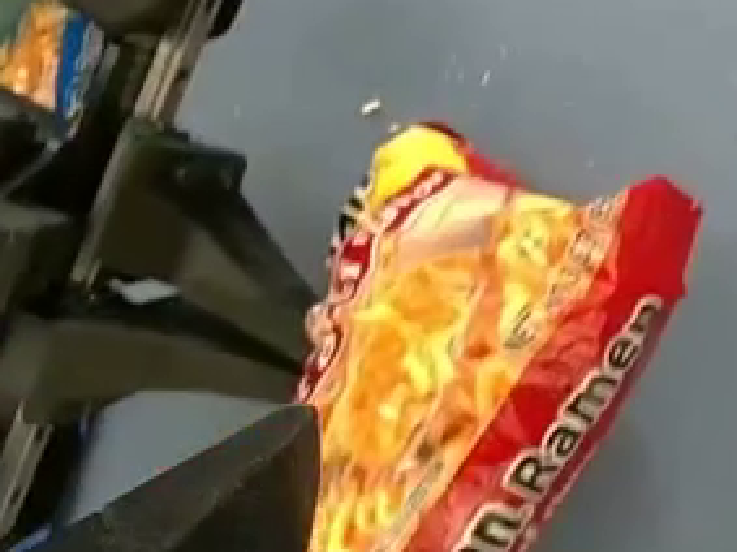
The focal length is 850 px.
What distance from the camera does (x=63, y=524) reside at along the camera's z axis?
33.2 centimetres

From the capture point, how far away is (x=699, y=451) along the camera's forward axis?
0.16 meters

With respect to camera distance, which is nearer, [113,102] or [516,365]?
[516,365]

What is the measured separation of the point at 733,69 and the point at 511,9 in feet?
0.23

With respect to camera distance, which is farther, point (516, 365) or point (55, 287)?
point (55, 287)

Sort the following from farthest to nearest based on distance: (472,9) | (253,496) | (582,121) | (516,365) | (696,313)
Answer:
(472,9) → (582,121) → (696,313) → (516,365) → (253,496)

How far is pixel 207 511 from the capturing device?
0.08m

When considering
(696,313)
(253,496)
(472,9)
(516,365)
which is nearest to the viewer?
(253,496)

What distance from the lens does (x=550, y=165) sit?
0.21 meters

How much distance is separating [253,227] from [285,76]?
0.09 m

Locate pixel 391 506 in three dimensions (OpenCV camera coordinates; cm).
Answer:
(0.4, 3.9, 14.5)

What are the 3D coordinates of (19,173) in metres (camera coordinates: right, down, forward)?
(-0.078, -0.023, 0.210)

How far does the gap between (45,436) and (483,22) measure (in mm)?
158

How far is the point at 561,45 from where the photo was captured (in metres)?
0.21

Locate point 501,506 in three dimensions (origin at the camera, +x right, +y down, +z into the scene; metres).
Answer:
(0.021, 0.037, 0.135)

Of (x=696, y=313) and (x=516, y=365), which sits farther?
(x=696, y=313)

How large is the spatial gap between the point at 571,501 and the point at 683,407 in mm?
33

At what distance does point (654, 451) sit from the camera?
6.61 inches

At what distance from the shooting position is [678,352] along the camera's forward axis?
0.17 meters

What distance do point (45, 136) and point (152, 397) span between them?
0.394 feet

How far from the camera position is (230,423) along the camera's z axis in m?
0.27

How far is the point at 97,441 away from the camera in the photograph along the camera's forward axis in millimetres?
331

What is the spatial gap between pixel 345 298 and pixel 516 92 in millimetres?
78
